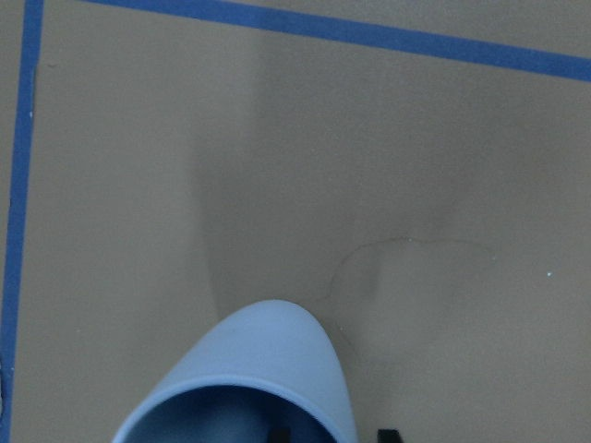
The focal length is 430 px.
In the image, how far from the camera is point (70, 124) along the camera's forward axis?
0.716 ft

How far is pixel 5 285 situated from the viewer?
23.5 centimetres

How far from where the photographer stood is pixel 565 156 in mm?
202

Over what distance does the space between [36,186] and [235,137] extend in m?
0.110

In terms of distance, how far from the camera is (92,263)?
22.9cm

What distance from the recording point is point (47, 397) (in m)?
0.244

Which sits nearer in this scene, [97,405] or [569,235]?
[569,235]

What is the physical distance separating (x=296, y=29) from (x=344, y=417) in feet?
0.552

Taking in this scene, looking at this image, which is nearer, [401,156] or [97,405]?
[401,156]

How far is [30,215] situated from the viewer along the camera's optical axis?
228 mm

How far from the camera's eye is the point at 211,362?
13.4 cm

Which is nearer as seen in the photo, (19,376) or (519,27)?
(519,27)

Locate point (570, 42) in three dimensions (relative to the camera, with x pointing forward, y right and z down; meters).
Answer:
(0.194, 0.126, -0.081)

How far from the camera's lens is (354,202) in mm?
214

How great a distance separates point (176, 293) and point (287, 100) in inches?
4.60

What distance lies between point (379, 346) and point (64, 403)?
0.599ft

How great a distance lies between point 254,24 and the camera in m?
0.204

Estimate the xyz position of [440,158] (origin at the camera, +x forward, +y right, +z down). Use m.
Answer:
(0.207, 0.071, -0.030)

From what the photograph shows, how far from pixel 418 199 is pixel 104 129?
0.533 ft

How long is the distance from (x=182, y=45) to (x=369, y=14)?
0.299 ft

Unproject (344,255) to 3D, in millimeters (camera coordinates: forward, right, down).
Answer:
(218, 25, 18)
